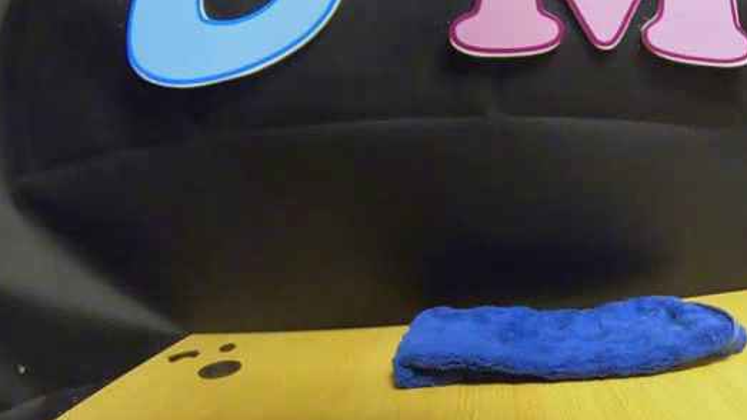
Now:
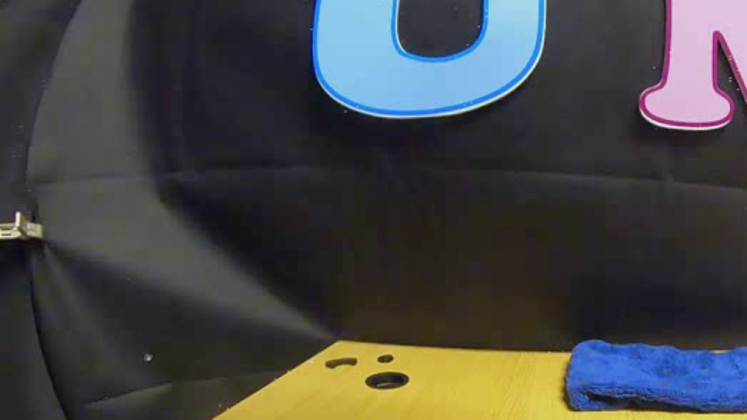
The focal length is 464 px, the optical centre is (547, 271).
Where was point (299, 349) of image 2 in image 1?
[154, 347]
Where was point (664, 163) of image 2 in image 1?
[487, 97]
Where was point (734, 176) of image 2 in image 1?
[573, 104]
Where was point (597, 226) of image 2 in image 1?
[416, 177]
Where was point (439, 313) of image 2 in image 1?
[271, 294]
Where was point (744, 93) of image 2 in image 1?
[576, 13]
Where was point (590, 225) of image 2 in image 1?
[407, 176]
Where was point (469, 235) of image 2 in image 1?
[282, 202]
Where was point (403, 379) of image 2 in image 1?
[236, 367]
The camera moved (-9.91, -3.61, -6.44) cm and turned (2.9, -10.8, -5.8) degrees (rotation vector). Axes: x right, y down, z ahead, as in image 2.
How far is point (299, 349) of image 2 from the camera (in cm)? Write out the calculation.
Match in image 1: (154, 347)
Lens distortion: too large to triangulate
Depth by eye: about 65.3 cm
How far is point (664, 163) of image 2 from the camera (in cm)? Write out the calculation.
Match in image 1: (487, 97)
Lens distortion: too large to triangulate
Depth by eye: about 52.5 cm
